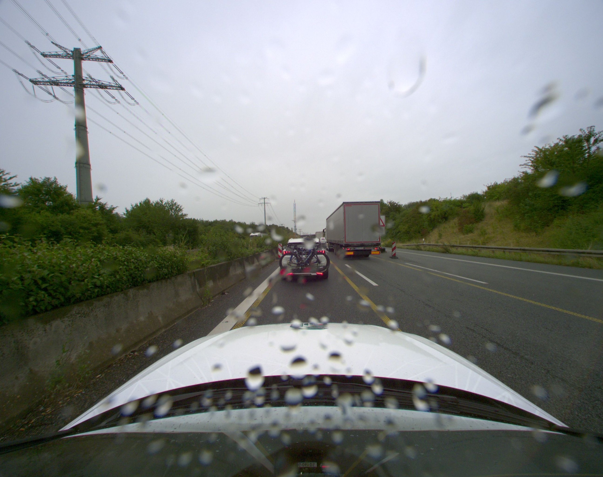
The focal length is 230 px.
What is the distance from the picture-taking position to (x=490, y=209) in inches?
1104

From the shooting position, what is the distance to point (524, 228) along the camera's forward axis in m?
19.9

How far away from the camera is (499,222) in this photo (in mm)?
23810

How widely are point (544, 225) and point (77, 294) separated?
2736cm

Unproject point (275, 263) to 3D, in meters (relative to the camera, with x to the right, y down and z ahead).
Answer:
(-1.94, 1.64, 14.31)

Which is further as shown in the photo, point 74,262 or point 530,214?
point 530,214

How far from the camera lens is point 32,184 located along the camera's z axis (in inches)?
1153

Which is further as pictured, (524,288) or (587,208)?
(587,208)

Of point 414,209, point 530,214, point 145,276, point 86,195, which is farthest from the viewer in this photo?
point 86,195

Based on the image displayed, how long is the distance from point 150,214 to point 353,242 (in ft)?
120

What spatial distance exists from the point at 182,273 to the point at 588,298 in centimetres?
931

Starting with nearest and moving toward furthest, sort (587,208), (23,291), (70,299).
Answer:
1. (23,291)
2. (70,299)
3. (587,208)

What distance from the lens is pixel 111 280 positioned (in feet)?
10.0

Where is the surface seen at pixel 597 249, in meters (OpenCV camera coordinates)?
(14.84, 0.62, 11.47)

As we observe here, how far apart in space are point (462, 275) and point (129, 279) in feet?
33.9

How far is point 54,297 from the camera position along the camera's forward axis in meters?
2.35

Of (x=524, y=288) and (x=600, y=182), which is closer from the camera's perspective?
(x=524, y=288)

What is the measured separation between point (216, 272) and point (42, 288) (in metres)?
4.16

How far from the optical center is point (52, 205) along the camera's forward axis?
104 ft

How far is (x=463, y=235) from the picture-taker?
25584 millimetres

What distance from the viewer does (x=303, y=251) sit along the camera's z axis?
784 cm

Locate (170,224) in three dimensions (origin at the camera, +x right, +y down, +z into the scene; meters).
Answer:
(-23.90, -2.27, 39.82)

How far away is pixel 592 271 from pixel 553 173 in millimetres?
16846
